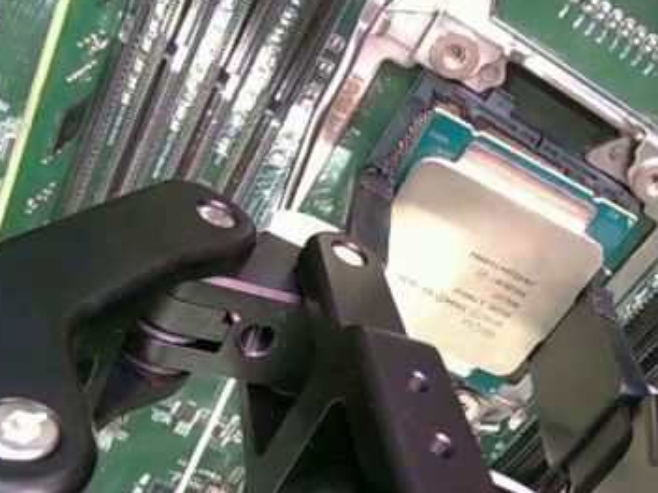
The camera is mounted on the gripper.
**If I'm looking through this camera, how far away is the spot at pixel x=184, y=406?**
~0.192 m

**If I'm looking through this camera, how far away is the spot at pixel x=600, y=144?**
~0.141 m

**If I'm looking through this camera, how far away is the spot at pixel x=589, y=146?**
~0.142 m

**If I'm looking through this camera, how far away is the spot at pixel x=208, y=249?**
~0.103 m

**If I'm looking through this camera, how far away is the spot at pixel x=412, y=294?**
~0.155 m

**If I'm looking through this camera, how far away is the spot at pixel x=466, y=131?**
~0.139 m

